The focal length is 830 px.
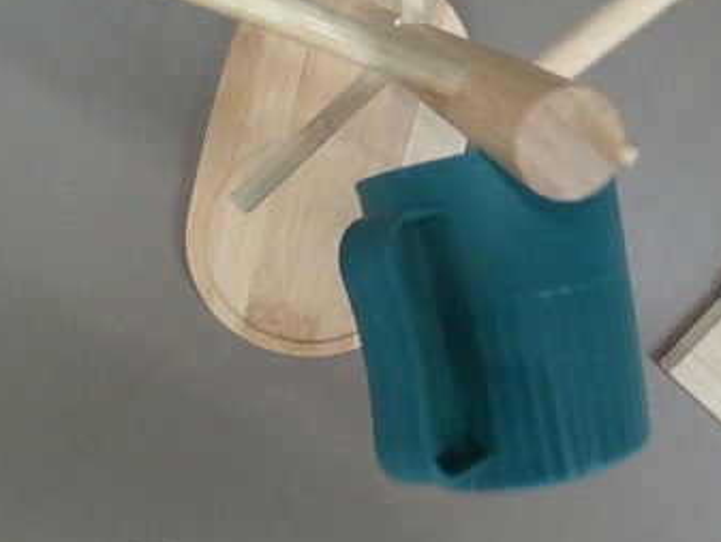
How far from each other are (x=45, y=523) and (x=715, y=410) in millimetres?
430

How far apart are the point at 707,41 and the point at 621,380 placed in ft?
1.040

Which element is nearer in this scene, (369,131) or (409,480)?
(409,480)

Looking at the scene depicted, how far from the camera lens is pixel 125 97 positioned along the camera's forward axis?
17.05 inches

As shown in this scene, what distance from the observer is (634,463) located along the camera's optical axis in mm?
565

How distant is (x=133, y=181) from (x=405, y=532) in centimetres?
28.6

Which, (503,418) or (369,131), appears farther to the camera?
(369,131)

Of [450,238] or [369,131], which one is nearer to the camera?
[450,238]

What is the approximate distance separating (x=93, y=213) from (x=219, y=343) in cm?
9.8

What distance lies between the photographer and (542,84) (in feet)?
0.556

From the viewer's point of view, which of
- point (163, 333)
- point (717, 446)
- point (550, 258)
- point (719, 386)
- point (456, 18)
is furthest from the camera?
point (717, 446)

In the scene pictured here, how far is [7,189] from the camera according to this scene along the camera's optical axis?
441 mm

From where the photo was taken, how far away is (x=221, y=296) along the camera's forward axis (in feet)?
1.532

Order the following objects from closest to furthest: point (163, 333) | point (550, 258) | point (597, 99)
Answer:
point (597, 99) < point (550, 258) < point (163, 333)

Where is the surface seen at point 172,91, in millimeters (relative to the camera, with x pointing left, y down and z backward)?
(93, -90, -435)

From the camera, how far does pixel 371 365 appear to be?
222 mm

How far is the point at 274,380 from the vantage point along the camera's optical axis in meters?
0.500

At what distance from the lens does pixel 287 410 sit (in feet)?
1.667

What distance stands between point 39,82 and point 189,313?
139mm

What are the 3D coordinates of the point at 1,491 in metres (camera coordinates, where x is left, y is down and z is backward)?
(0.202, 0.126, -0.499)

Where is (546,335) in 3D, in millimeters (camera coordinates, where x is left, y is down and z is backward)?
(-50, 17, -217)

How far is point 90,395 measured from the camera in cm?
48.6

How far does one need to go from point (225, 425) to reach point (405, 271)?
31.6cm
